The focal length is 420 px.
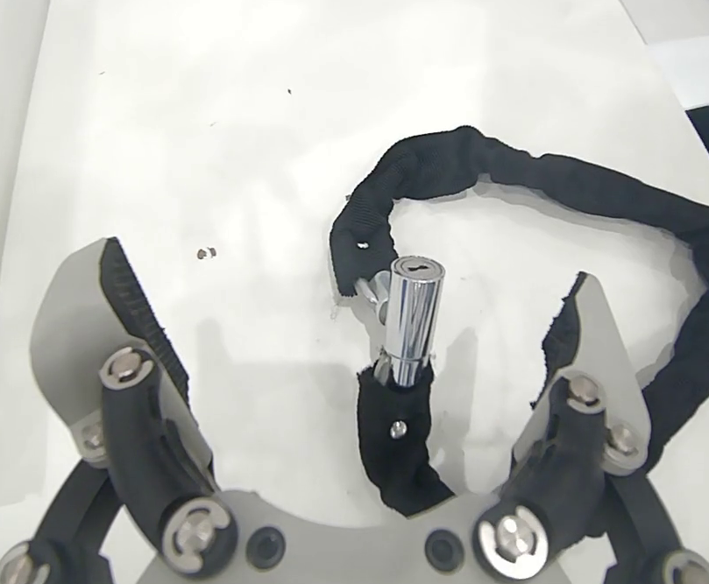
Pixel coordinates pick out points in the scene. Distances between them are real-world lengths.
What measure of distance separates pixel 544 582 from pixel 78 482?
8.3 centimetres

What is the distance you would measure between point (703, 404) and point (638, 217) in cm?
9.4

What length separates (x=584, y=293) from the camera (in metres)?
0.109

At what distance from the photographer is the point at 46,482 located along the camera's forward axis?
18.0 cm

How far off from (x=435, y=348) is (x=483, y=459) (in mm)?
51

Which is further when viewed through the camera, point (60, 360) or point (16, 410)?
point (16, 410)

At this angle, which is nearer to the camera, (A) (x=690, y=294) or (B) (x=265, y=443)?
(B) (x=265, y=443)

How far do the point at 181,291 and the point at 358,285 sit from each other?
88mm

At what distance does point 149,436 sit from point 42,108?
0.792ft

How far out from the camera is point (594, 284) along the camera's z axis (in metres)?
0.112

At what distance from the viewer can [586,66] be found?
24.1 cm

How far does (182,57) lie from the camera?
234 mm

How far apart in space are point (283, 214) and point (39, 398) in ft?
0.456

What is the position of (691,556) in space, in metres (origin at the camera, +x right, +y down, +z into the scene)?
(0.054, 0.043, 0.066)

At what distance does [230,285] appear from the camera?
20.1 centimetres

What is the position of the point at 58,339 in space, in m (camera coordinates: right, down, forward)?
(-0.060, 0.010, 0.084)

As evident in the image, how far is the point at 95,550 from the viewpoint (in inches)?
3.04

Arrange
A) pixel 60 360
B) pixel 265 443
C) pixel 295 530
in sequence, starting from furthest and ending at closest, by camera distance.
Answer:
pixel 265 443 → pixel 60 360 → pixel 295 530

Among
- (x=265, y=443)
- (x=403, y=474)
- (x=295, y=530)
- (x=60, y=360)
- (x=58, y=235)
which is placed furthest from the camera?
(x=58, y=235)

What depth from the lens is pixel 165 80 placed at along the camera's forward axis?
230 millimetres

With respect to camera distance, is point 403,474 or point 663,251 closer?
point 403,474

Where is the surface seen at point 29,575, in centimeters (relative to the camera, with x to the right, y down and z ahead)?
(-5.1, 4.5, 6.6)

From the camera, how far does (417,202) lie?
215 mm
